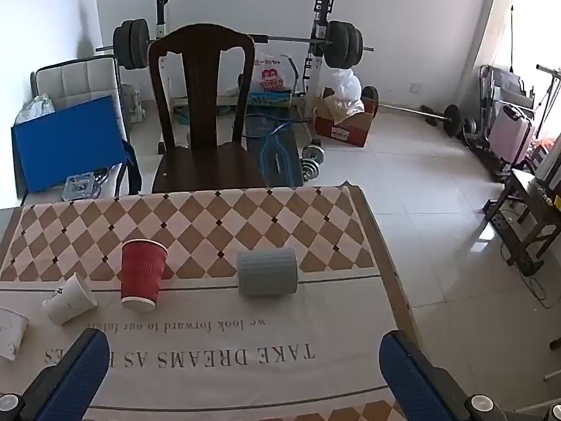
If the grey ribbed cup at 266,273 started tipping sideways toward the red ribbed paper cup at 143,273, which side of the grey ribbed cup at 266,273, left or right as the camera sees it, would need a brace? left
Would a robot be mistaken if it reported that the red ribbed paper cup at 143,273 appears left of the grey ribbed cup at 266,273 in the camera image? no
